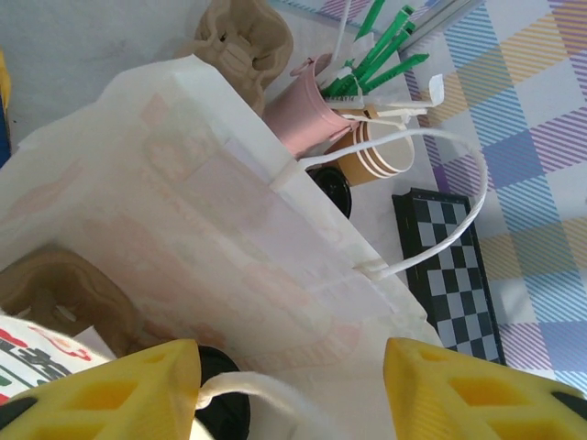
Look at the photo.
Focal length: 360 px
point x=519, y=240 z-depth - 69cm.
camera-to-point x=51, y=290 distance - 31cm.
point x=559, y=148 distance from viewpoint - 63cm.
